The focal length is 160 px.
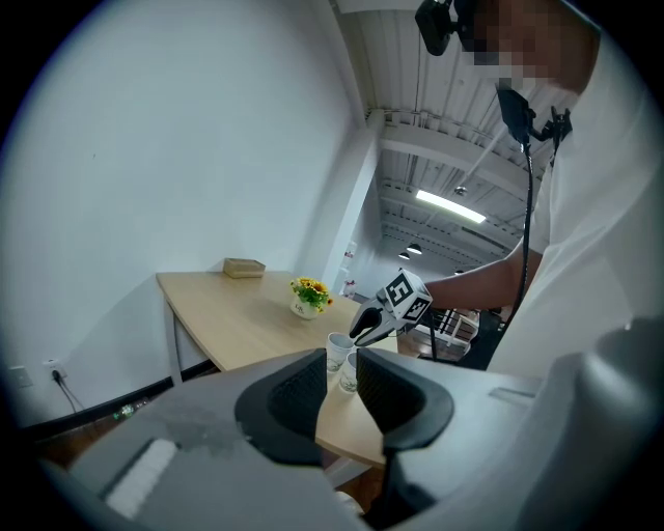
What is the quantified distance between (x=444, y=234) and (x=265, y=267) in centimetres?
431.3

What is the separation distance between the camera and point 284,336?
1.575ft

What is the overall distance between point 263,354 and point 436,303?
456 millimetres

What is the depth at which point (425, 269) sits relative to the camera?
3882mm

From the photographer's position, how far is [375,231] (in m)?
4.041

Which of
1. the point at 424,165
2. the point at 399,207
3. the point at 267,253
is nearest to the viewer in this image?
the point at 267,253

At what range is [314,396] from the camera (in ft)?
0.285

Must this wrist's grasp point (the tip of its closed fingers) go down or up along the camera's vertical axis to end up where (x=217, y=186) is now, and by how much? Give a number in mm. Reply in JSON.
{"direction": "up", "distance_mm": 439}

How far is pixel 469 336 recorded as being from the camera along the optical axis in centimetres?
306.4

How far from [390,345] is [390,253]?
3.738 metres

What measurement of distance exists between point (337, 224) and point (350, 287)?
1.727 m

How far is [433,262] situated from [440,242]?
23.08 inches

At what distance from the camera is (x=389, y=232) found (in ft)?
13.491

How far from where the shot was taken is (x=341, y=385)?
0.343 m

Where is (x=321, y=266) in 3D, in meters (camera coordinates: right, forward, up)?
(-0.138, 1.548, 0.020)

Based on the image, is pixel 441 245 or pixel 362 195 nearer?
pixel 362 195

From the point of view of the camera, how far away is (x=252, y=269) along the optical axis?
85.9cm

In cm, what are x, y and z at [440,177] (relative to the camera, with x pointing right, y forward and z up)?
(170.8, 205.4, 146.7)

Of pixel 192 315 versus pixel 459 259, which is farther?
pixel 459 259

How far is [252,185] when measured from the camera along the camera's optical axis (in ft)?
2.486

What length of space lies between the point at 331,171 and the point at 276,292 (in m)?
1.250

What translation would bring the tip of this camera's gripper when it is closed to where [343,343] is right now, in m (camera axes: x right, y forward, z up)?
(0.017, 0.304, -0.159)

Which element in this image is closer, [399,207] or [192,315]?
[192,315]

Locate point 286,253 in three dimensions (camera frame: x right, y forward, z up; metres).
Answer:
(-0.405, 1.284, 0.122)

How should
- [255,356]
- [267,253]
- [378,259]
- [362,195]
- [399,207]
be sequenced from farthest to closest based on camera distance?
1. [378,259]
2. [399,207]
3. [362,195]
4. [267,253]
5. [255,356]

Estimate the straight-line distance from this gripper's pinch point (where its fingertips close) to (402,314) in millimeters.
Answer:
195

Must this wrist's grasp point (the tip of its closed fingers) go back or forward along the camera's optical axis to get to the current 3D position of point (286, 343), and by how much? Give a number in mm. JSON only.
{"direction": "forward", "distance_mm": 337}
